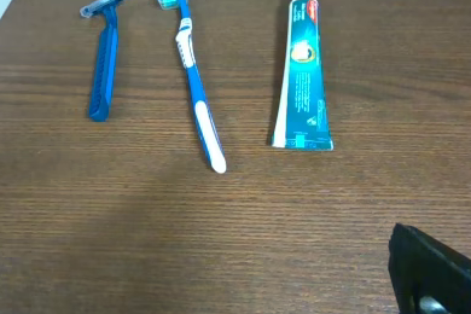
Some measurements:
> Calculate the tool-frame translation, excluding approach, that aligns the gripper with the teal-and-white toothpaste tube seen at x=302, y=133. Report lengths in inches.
Right: 2.9 in and down: 1.8 in
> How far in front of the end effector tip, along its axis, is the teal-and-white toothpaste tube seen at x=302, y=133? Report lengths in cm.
14.2 cm
